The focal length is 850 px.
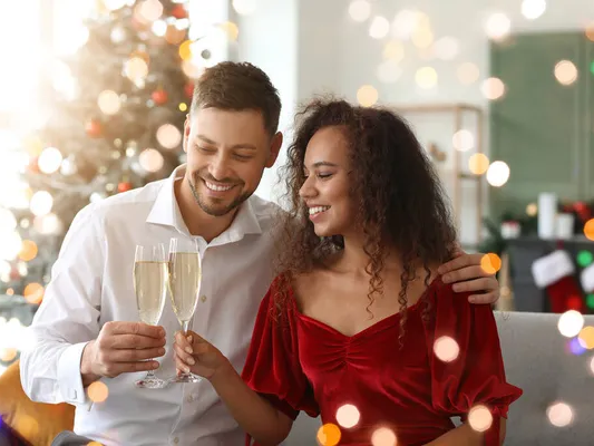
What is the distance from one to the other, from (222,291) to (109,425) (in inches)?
16.1

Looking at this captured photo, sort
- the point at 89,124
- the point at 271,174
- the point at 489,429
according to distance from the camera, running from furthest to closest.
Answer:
the point at 271,174
the point at 89,124
the point at 489,429

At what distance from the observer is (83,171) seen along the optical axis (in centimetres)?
386

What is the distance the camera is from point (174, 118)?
12.5 feet

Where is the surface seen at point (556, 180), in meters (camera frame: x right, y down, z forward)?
(1.88, -0.31, 6.18)

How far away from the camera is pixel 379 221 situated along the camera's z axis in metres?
1.82

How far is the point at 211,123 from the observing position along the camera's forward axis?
6.35 feet

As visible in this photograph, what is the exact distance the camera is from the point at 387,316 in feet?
5.89

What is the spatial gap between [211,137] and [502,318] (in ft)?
2.80

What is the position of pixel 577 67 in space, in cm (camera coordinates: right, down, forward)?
(200, -111, 607)

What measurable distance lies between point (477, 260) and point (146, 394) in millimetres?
828

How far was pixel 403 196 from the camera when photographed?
1.88m

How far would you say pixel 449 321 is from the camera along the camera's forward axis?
1.74m

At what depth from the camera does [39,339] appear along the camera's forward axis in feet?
6.43

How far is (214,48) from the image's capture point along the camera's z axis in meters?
5.59

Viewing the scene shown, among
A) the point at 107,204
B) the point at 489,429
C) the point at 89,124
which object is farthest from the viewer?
the point at 89,124

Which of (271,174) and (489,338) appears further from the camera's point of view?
(271,174)

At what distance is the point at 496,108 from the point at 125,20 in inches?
132

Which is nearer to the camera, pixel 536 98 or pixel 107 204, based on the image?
pixel 107 204

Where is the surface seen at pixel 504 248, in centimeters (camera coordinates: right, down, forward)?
(141, 17, 581)

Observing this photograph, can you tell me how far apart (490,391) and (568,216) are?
4297mm

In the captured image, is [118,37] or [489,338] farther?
[118,37]

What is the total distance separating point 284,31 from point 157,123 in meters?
2.51
